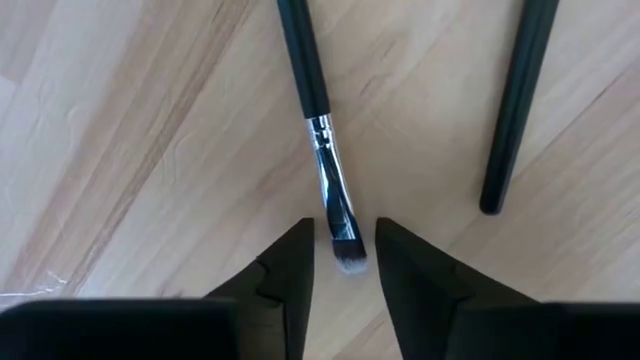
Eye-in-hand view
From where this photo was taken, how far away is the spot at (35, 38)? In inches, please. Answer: 3.6
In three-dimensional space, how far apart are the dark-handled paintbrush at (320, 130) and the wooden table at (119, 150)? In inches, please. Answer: 2.5
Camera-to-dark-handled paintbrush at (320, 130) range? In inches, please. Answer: 3.6
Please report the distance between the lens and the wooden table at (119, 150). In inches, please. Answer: 3.9
